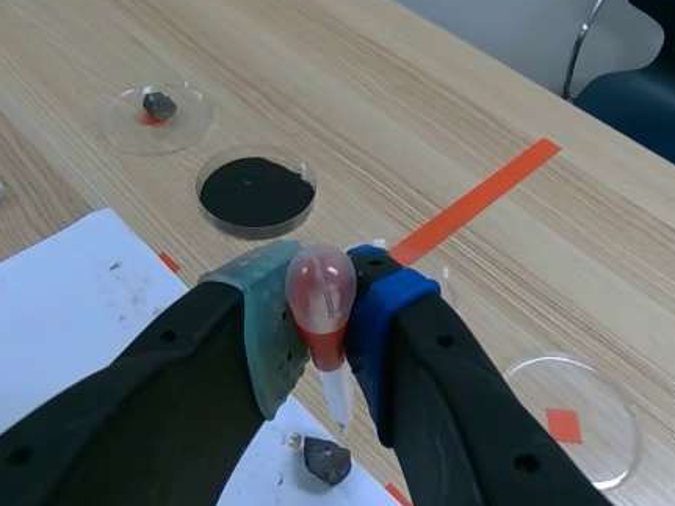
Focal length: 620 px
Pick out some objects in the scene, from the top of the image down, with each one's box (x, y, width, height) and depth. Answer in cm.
clear petri dish: [97, 81, 116, 74], 50.2 cm
dark gray rock: [143, 91, 34, 30], 49.8 cm
orange tape strip: [390, 138, 171, 128], 49.2 cm
clear petri dish: [196, 144, 120, 96], 46.4 cm
black powder: [199, 157, 116, 72], 46.5 cm
clear petri dish: [345, 237, 114, 72], 44.0 cm
blue plastic object: [345, 246, 95, 200], 10.0 cm
clear petri dish: [504, 352, 137, 138], 38.2 cm
orange tape strip: [547, 409, 36, 36], 37.4 cm
dark gray rock: [302, 437, 50, 49], 32.8 cm

